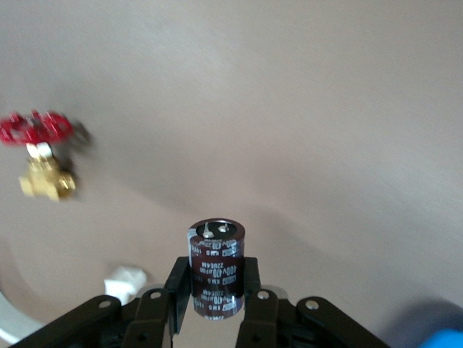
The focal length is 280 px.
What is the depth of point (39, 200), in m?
0.270
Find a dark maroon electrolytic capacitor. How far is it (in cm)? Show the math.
Location: (216, 261)
Endpoints: (216, 218), (216, 319)
Apparent size = 319 − 218 = 101 px
Real size ≈ 5.2 cm
Distance from the camera = focal length × real size ÷ apparent size = 280 × 5.2 ÷ 101 = 14.4 cm
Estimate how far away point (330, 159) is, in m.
0.232
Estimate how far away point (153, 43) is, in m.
0.227
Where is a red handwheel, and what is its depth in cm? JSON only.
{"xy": [40, 133], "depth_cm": 21.4}
